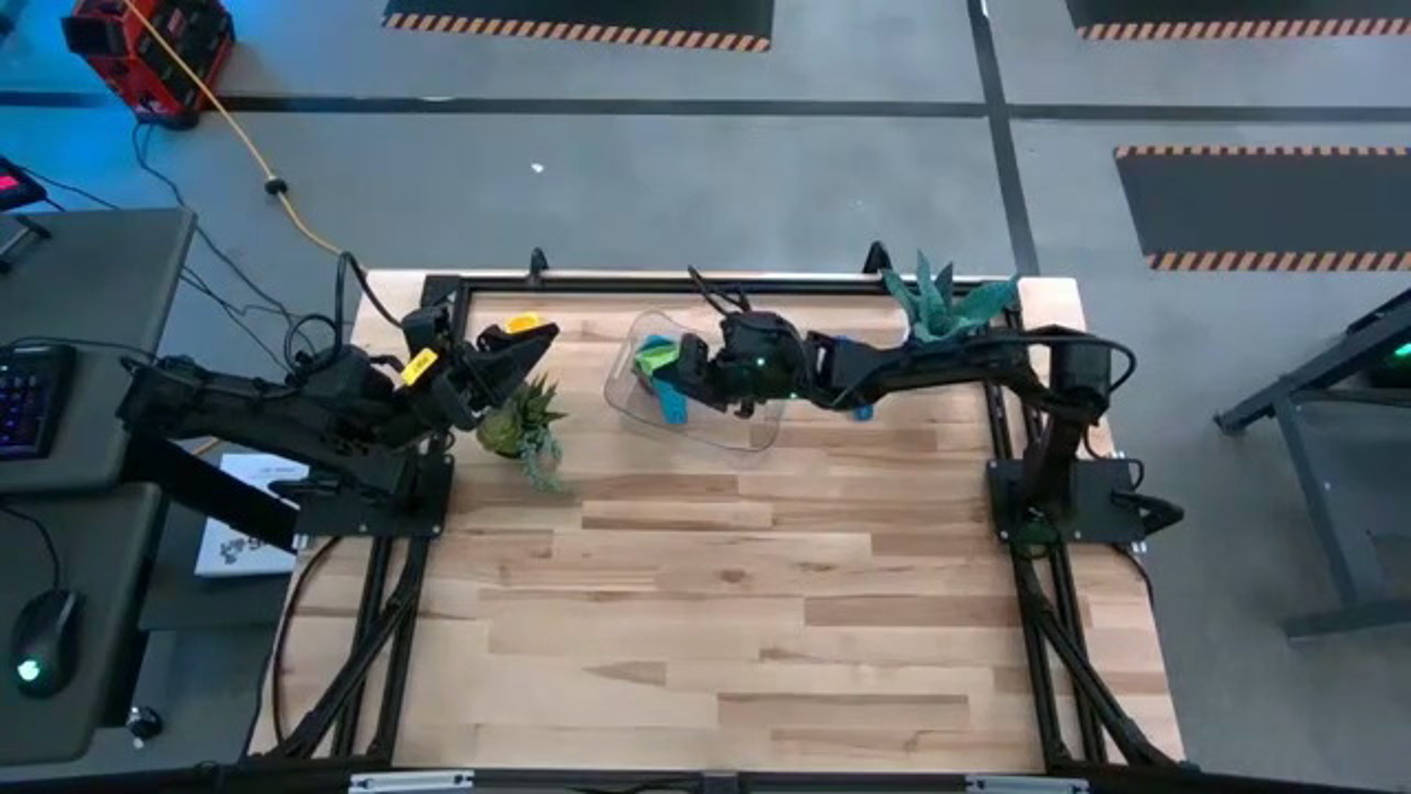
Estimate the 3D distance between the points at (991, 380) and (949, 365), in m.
0.044
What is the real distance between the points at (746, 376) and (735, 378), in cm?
1.5
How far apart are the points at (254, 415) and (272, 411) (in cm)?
2.2
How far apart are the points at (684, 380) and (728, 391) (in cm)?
6.9
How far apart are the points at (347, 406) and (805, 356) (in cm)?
48.4
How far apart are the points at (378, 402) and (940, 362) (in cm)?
56.2
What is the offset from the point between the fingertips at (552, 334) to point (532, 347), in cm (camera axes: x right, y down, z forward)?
-1.3, 1.5, -2.6
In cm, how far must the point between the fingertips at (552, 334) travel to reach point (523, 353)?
4.0
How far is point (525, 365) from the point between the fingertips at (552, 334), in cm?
4.4
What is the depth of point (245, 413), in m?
0.727
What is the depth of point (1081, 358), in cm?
69.5
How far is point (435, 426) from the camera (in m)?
0.706
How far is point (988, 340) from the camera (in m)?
0.710
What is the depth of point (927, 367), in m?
0.745
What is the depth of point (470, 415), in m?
0.621
